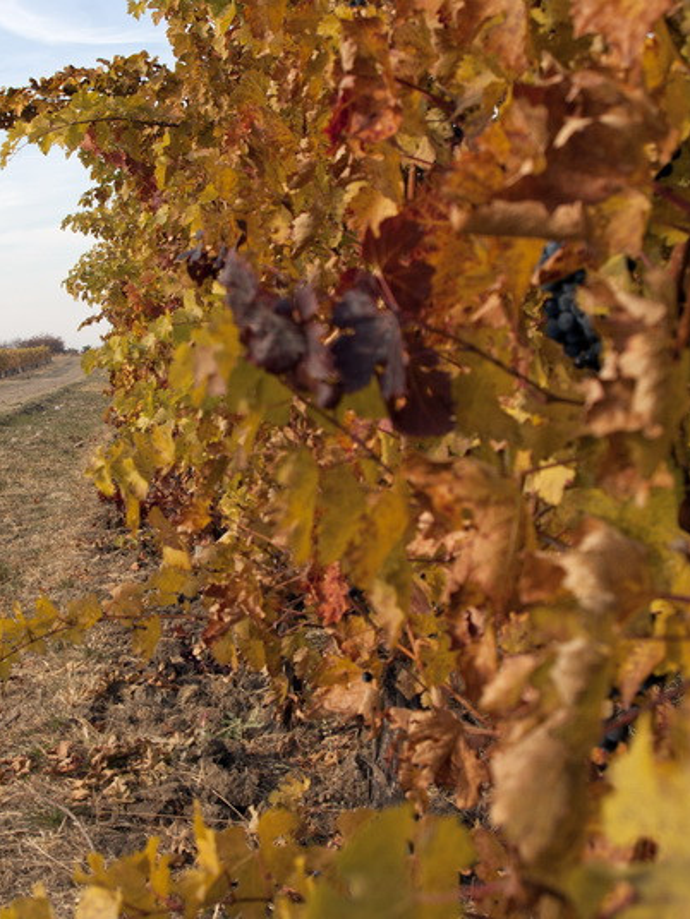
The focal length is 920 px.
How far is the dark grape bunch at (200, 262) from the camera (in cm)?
283.4
